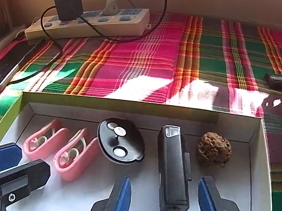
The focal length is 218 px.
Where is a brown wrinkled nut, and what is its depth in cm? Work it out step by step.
Location: (213, 148)
Edge pixels: (196, 149), (231, 149)
Apparent span = 231 - 196 = 35 px
True span ≈ 2.7 cm
Distance from the camera = focal length · true span / apparent span = 218 · 2.7 / 35 = 16.8 cm
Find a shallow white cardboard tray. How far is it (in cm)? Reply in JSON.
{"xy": [260, 174], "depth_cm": 15.0}
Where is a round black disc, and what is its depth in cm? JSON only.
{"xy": [120, 142], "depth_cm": 17.5}
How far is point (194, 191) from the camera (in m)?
0.166
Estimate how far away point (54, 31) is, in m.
0.345
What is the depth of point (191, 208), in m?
0.157
